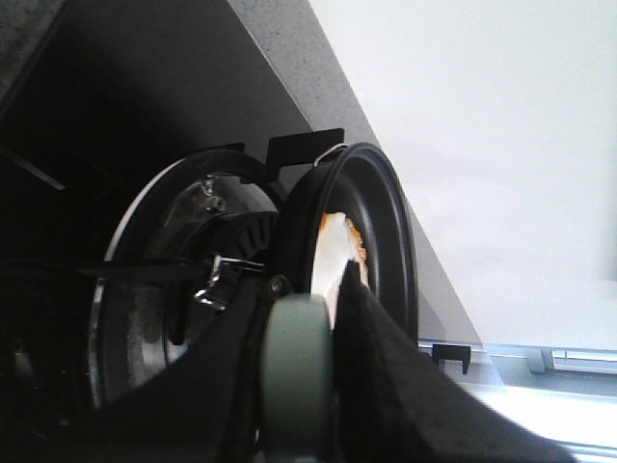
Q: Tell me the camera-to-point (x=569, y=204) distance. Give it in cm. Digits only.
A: 59.6
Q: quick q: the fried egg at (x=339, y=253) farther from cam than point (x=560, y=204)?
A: no
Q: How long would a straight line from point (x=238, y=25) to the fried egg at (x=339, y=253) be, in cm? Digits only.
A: 16.2
